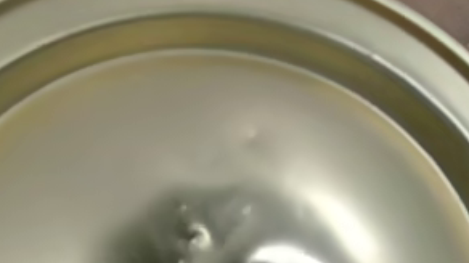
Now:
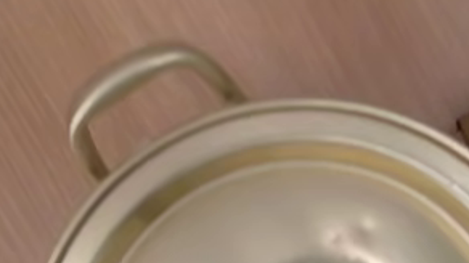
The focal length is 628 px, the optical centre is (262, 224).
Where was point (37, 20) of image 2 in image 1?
out of view
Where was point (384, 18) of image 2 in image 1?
out of view
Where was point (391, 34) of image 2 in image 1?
out of view
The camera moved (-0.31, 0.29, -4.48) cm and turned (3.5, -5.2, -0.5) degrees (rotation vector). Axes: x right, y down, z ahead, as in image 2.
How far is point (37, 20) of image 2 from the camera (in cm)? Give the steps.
In image 1: out of view, so can't triangulate
Estimated depth: about 27.7 cm
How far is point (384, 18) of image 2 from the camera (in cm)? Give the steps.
In image 1: out of view, so can't triangulate
Estimated depth: about 27.2 cm
